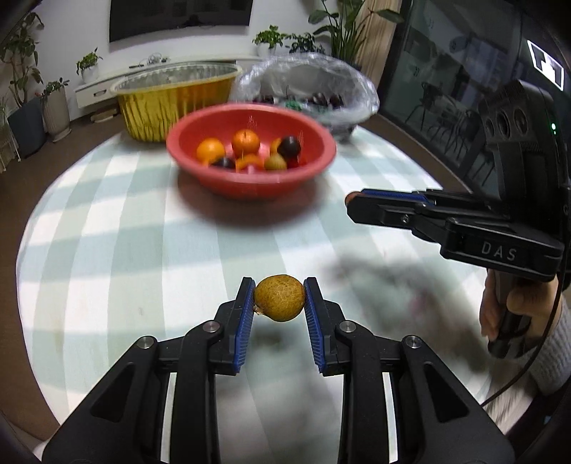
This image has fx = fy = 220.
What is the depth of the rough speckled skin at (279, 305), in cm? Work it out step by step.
Actual size: about 2.5 cm
Opposite edges: (279, 274), (279, 322)
Apparent size = 322 - 274 = 48 px
Depth = focal length * actual size / apparent size = 220 * 2.5 / 48 = 11.5 cm
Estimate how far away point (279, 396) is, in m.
0.121
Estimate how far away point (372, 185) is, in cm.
30.4
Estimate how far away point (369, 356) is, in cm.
6.0
